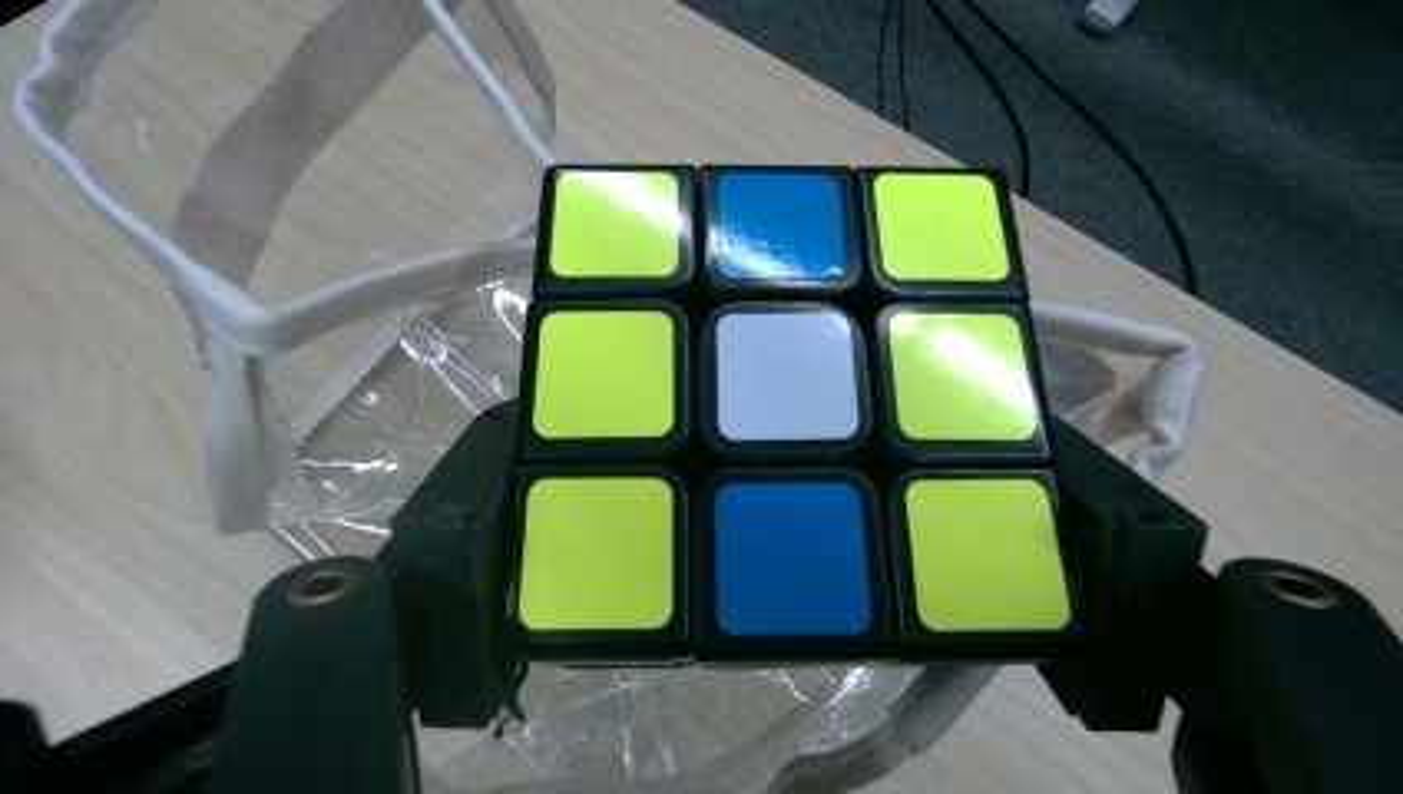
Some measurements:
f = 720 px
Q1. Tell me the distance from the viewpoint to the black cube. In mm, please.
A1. 81 mm

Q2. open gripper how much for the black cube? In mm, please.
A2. 59 mm

